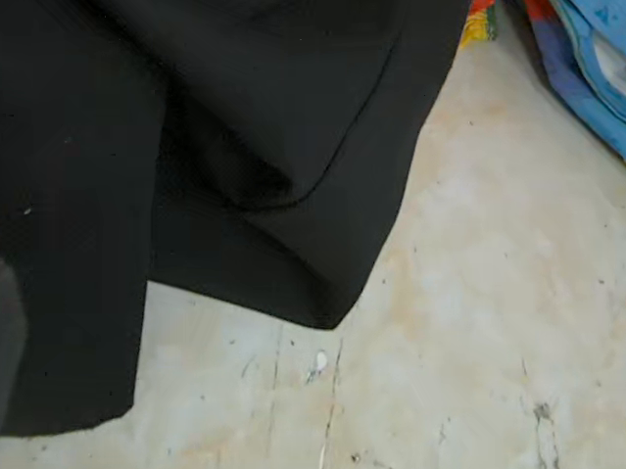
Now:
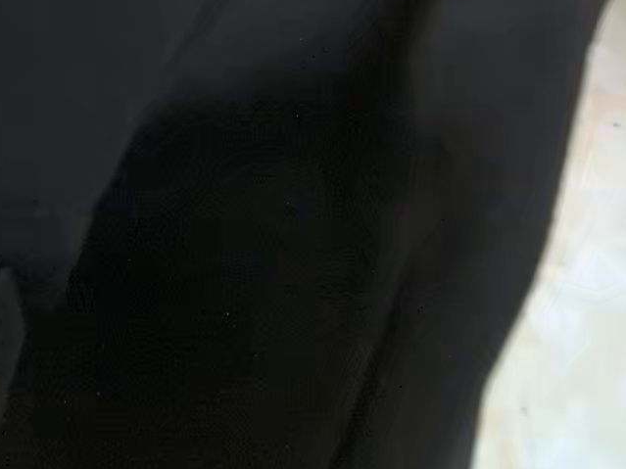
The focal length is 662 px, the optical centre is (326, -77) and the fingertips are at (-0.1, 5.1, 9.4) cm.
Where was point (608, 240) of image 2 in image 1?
[465, 179]
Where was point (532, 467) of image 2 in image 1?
[416, 280]
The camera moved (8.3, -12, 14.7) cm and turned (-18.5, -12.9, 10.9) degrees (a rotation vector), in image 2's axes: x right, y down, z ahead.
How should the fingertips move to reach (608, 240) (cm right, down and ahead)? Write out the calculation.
Same point in image 1: (465, 179)
Lens distortion: small
With the camera's turn undone = (465, 179) rotated by (18.5, 12.9, -10.9) degrees = (645, -80)
Shift in y = -80 − 240 = -320 px
Pixels from centre = -80 − (-77) = -3 px
Depth = (focal length × move down − pixels from centre × move ahead) / shift = (662 × (-12) − (-3) × 14.7) / (-320) = (-7944 − (-44.1)) / (-320) = -7899.9 / (-320) = 24.7 cm
Right of the camera ≈ 10.5 cm
Down from the camera ≈ 11.1 cm
From the fingertips = (right, down, depth) − fingertips = (10.5, 11.1, 24.7) − (-0.1, 5.1, 9.4) = (10.6, 6.0, 15.3) cm
Is that point where the fingertips would close? no
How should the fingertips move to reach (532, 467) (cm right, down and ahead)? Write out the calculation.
Same point in image 1: (416, 280)
Lens distortion: small
With the camera's turn undone = (416, 280) rotated by (18.5, 12.9, -10.9) degrees = (602, 17)
Shift in y = 17 − 467 = -450 px
Pixels from centre = 17 − (-77) = 94 px
Depth = (focal length × move down − pixels from centre × move ahead) / shift = (662 × (-12) − 94 × 14.7) / (-450) = (-7944 − 1381.8) / (-450) = -9325.8 / (-450) = 20.7 cm
Right of the camera ≈ 6.4 cm
Down from the camera ≈ 15.9 cm
From the fingertips = (right, down, depth) − fingertips = (6.4, 15.9, 20.7) − (-0.1, 5.1, 9.4) = (6.5, 10.8, 11.3) cm
Is that point where the fingertips would close? no
